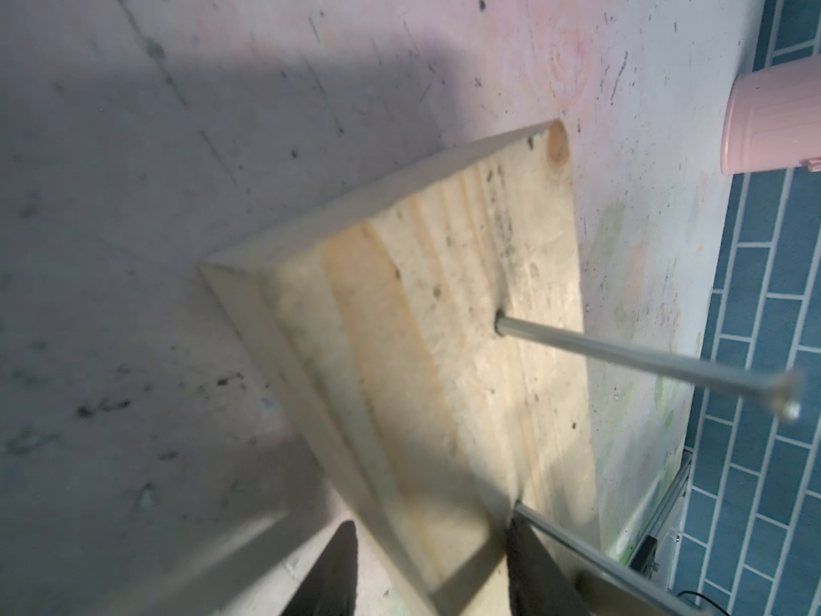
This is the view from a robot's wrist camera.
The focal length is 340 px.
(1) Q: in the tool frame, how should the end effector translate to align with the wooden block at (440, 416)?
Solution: Move 0.2 centimeters to the right and 4.1 centimeters up to align with the wooden block at (440, 416).
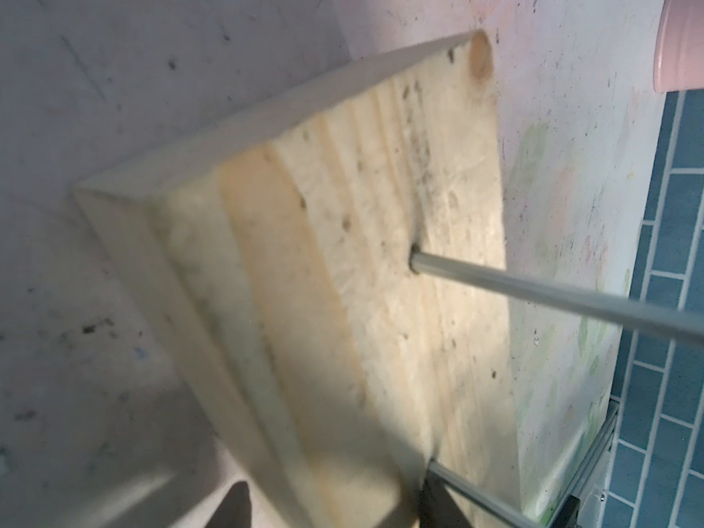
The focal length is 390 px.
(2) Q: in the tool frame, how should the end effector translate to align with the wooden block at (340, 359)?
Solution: Move 0.1 centimeters to the right and 4.4 centimeters up to align with the wooden block at (340, 359).
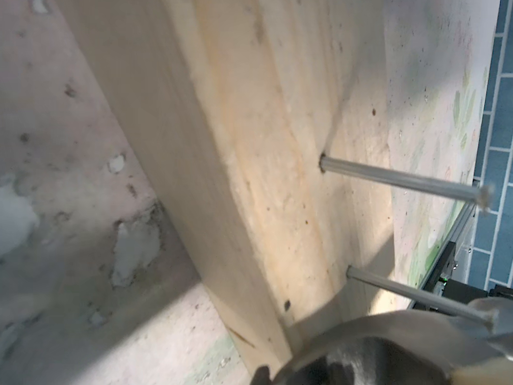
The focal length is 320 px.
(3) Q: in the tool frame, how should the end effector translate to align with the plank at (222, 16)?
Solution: Move 1.4 centimeters to the left and 8.7 centimeters up to align with the plank at (222, 16).
